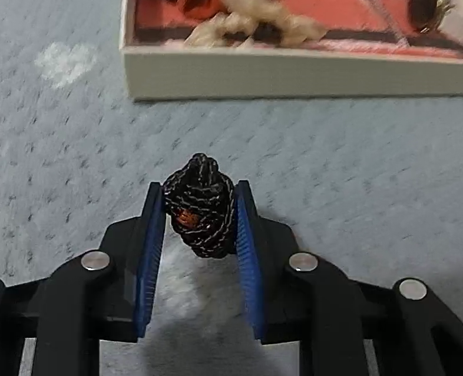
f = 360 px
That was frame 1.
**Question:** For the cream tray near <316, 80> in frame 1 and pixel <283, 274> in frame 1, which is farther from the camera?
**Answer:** The cream tray near <316, 80> in frame 1 is farther.

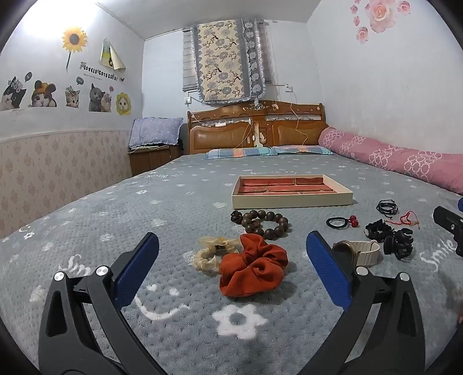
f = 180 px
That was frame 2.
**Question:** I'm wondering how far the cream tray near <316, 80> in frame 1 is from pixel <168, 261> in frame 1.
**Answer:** About 12.2 centimeters, straight-line.

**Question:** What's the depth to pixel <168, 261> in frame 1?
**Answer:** Somewhere near 15.0 centimeters.

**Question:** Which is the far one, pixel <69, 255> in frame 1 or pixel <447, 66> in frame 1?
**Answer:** It would be pixel <447, 66> in frame 1.

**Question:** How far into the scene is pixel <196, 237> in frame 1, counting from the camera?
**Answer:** The depth is 11.3 centimeters.

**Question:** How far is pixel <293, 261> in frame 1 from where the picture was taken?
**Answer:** Looks like 8.0 centimeters.

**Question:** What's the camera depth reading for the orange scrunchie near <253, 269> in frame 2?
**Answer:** Its depth is about 17.5 centimeters.

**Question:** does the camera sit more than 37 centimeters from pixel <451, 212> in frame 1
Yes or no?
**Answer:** No

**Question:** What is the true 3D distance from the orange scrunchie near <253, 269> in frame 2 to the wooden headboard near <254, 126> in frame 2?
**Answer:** 207.5 centimeters

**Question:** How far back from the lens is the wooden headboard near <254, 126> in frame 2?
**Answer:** Looks like 208.0 centimeters.

